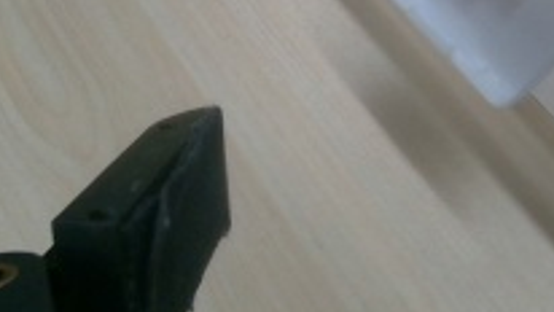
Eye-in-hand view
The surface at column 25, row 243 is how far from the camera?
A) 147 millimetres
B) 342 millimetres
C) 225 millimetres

C

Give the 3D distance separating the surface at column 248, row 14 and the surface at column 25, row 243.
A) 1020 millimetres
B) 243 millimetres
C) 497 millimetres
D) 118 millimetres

D

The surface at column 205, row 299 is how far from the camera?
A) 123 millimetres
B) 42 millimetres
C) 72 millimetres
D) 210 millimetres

D

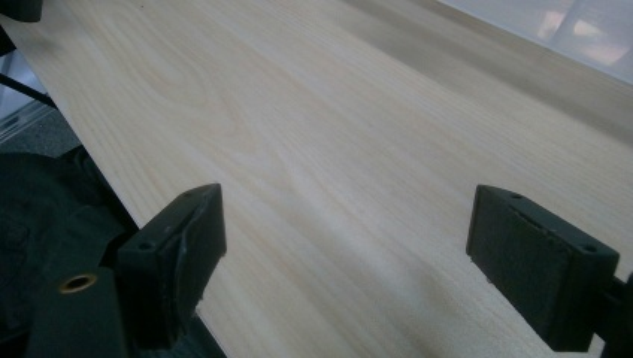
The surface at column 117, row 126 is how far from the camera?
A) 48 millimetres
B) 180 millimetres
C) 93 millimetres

B

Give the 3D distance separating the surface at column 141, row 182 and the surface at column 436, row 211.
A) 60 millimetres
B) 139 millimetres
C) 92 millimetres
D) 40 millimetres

B

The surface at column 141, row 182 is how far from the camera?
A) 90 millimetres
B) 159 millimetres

B

